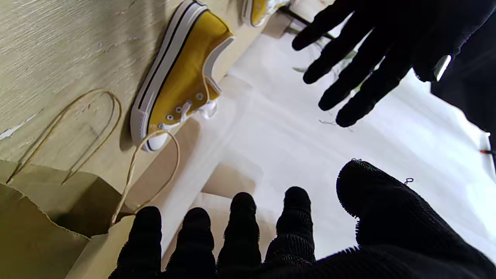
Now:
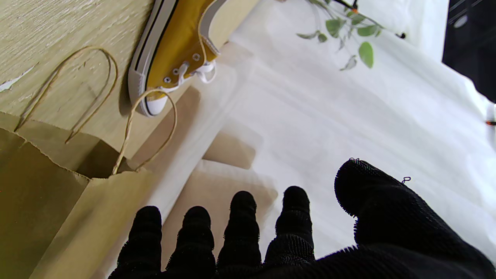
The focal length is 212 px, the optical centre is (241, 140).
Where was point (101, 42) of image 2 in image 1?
[107, 84]
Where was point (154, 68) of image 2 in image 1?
[157, 106]
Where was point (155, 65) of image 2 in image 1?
[159, 103]
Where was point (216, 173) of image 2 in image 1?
[214, 207]
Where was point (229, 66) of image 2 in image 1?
[229, 97]
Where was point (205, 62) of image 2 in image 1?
[208, 101]
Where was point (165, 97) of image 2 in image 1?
[166, 134]
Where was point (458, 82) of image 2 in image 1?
[449, 112]
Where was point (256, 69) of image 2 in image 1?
[255, 100]
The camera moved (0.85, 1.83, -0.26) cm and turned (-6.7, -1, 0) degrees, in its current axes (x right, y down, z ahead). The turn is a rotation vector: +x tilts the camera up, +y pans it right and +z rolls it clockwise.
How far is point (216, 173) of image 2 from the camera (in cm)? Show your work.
In image 1: (214, 207)
Lens distortion: small
Without the rotation = (214, 207) rotated by (6.7, 1, 0) degrees = (218, 180)
Disparity in y = 180 - 173 = 7 px, too small to triangulate
Depth: about 55.5 cm
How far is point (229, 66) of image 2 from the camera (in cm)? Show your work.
In image 1: (229, 97)
Lens distortion: small
Without the rotation = (229, 97) rotated by (6.7, 1, 0) degrees = (232, 70)
Disparity in y = 70 - 66 = 4 px, too small to triangulate
Depth: about 69.1 cm
